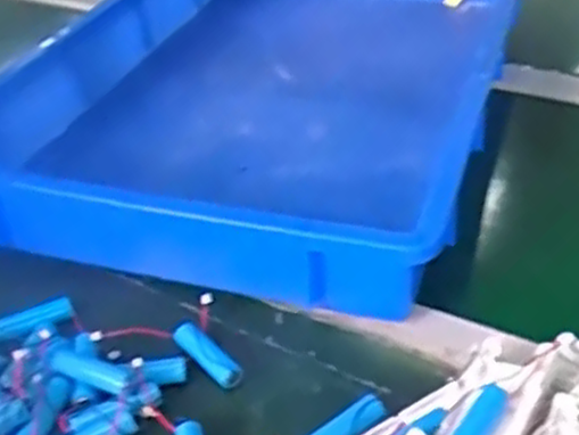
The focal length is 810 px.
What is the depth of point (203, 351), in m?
0.466
